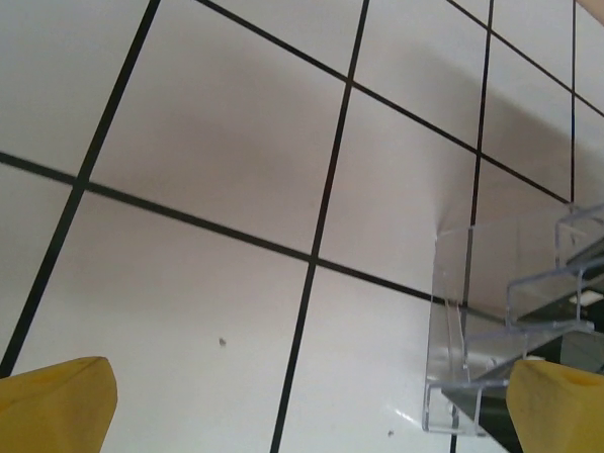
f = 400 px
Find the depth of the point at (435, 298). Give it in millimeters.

Approx. 214mm

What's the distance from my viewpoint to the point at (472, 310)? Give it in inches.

Approx. 8.8in

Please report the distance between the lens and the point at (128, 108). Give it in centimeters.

Approx. 16.0cm

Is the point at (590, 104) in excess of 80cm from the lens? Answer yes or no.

No

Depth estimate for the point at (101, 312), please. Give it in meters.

Approx. 0.142m

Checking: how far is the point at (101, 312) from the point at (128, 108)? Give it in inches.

Approx. 3.1in

